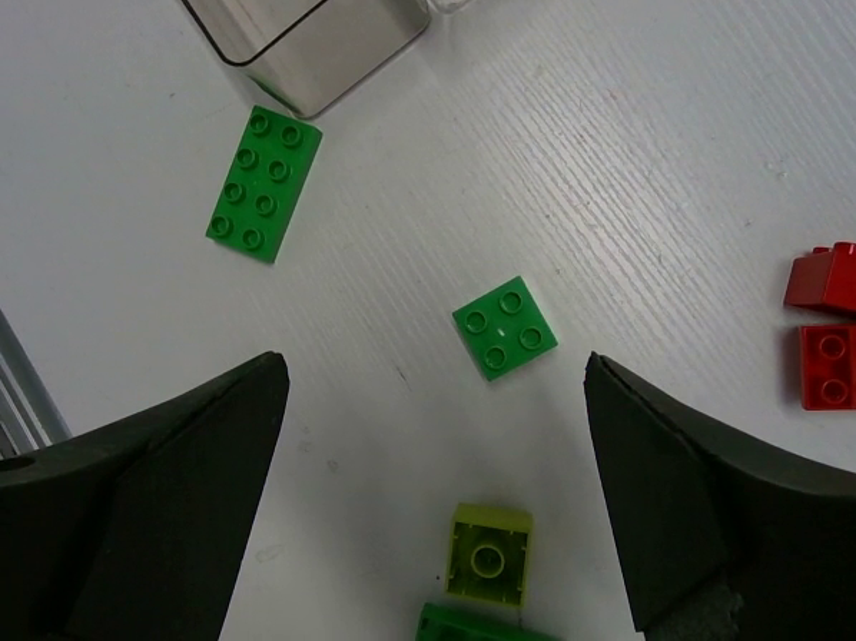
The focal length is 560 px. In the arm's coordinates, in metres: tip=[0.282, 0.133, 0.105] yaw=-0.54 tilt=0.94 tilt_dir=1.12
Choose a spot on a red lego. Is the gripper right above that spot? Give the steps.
Red lego: pixel (838, 282)
Where the gripper would land: (471, 353)
Gap right in the image ≈ 0.132 m
Gap up in the image ≈ 0.028 m
Image right, in the arm's axes = (cos(yaw), sin(yaw)) = (cos(-0.54), sin(-0.54)) = (0.858, -0.514)
Image up, in the arm's axes = (-sin(yaw), cos(yaw)) = (0.514, 0.858)
Move = gap right × image right + gap up × image up = 0.132 × (0.858, -0.514) + 0.028 × (0.514, 0.858) = (0.128, -0.044) m
New position = tip + move = (0.282, 0.133) + (0.128, -0.044) = (0.410, 0.089) m
Distance to move = √(0.128² + (-0.044)²) = 0.135 m
Lined up (within 0.02 m)? 0.135 ≥ 0.02, so no
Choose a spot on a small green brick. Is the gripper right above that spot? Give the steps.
Small green brick: pixel (275, 155)
Where the gripper would land: (471, 353)
Gap right in the image ≈ -0.086 m
Gap up in the image ≈ 0.086 m
Image right, in the arm's axes = (cos(yaw), sin(yaw)) = (cos(-0.54), sin(-0.54)) = (0.858, -0.514)
Image up, in the arm's axes = (-sin(yaw), cos(yaw)) = (0.514, 0.858)
Move = gap right × image right + gap up × image up = -0.086 × (0.858, -0.514) + 0.086 × (0.514, 0.858) = (-0.030, 0.118) m
New position = tip + move = (0.282, 0.133) + (-0.030, 0.118) = (0.252, 0.251) m
Distance to move = √((-0.030)² + 0.118²) = 0.122 m
Lined up (within 0.02 m)? 0.122 ≥ 0.02, so no
